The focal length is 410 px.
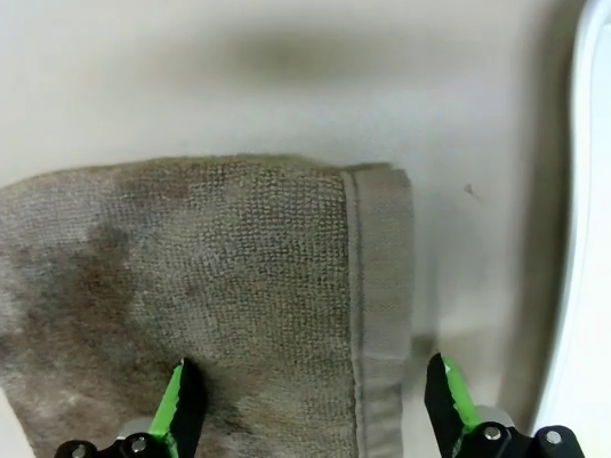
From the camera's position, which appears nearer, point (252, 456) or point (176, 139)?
point (176, 139)

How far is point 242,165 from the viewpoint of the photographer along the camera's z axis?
12.0 centimetres

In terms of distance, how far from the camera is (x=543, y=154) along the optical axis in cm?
13.0

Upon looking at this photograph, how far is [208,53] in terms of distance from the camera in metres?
0.118

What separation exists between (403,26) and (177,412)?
13.9cm

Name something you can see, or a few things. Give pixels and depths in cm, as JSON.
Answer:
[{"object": "towel", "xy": [219, 272], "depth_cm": 12.4}]

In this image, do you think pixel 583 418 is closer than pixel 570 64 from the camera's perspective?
No

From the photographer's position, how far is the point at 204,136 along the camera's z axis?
125 mm

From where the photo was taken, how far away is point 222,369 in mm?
137

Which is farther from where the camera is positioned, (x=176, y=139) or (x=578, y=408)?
(x=578, y=408)

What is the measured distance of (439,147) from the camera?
5.08 inches

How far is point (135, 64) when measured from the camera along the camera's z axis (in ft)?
0.385

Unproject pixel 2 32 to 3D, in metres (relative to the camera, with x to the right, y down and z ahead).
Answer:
(-0.107, -0.072, 0.109)

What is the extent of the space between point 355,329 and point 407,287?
21 mm

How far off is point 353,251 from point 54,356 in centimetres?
11.8

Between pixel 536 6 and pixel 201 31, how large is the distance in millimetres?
113

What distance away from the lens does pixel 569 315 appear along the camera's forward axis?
0.384 feet

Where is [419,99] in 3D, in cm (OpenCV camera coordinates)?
(3.6, -4.1, 12.4)
